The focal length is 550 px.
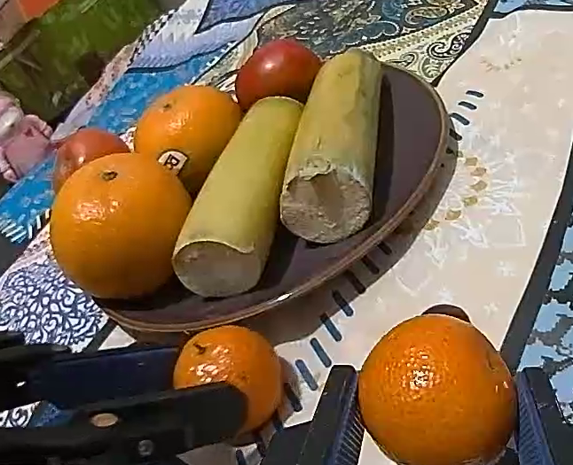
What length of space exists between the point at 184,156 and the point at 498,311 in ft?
0.56

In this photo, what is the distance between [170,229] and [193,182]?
2.22 inches

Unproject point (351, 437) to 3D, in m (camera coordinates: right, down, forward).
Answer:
(0.011, 0.039, 0.101)

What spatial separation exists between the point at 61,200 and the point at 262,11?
1.103 ft

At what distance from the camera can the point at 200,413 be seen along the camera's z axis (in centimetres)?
15.3

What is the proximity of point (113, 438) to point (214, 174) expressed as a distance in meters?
0.14

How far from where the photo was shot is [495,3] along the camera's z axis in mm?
311

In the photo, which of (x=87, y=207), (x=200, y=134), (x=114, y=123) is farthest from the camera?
(x=114, y=123)

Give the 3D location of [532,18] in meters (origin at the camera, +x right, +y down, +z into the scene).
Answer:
(0.135, -0.127, 0.276)

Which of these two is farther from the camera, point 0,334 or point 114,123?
point 114,123

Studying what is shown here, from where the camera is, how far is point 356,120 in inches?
9.03

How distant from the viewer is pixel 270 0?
1.646ft

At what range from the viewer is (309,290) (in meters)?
0.19

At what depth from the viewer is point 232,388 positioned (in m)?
0.16

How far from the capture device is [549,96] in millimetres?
218

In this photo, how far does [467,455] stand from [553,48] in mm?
225

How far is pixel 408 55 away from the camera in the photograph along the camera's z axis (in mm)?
315

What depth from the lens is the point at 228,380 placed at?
0.17m

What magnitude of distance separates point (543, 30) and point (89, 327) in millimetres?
281

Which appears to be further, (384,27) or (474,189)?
(384,27)

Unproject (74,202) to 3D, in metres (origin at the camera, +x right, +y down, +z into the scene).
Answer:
(-0.093, -0.013, 0.226)

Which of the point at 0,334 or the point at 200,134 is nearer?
the point at 0,334

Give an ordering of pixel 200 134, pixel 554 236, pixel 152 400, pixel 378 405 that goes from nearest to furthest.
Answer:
pixel 378 405 → pixel 152 400 → pixel 554 236 → pixel 200 134
